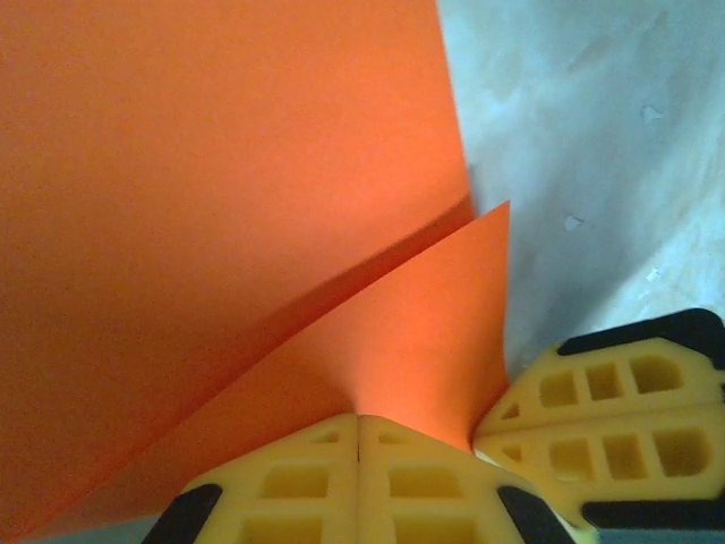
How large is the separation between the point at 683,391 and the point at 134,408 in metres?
0.116

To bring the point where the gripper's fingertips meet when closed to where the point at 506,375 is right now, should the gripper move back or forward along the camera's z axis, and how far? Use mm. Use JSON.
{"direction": "forward", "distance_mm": 43}

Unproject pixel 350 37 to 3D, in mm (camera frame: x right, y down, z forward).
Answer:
(-1, -40, 75)

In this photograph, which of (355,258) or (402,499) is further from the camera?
(355,258)

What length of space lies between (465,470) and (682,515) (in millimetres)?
55

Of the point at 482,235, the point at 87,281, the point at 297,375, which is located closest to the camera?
the point at 87,281

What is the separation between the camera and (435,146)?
0.093m

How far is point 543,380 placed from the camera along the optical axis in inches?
5.00

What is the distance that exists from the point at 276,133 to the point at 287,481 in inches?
2.24

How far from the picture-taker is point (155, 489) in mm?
73

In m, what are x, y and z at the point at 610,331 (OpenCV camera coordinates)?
(0.072, 0.016, 0.124)

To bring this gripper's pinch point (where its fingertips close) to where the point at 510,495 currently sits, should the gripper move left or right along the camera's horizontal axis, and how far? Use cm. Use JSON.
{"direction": "right", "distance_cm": 2.1}

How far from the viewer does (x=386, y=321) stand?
0.310ft

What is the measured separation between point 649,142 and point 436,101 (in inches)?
4.30

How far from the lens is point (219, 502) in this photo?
6.0cm

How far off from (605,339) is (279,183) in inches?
4.01

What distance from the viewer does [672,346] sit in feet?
0.365

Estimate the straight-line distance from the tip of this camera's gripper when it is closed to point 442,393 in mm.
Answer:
30

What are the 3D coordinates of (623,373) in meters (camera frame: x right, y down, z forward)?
(0.069, 0.025, 0.114)

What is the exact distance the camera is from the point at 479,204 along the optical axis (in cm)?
10.8

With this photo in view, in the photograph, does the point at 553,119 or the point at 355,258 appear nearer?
the point at 355,258

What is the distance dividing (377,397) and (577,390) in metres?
0.058

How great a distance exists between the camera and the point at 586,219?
14.2 cm

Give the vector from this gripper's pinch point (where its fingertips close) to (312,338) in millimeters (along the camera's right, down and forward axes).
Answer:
(-9, -23, -11)

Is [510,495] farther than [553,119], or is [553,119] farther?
[553,119]

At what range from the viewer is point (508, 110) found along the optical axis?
10.5 cm

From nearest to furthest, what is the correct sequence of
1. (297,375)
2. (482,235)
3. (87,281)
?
(87,281) → (297,375) → (482,235)
